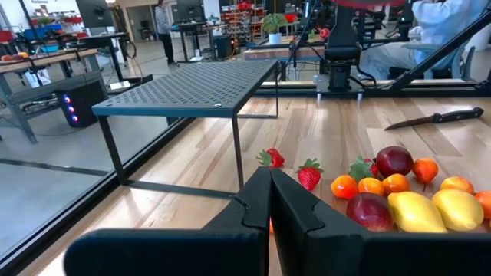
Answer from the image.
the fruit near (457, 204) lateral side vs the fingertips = Right.
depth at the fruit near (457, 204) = 27 cm.
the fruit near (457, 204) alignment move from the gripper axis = 22 cm to the right / 10 cm down.
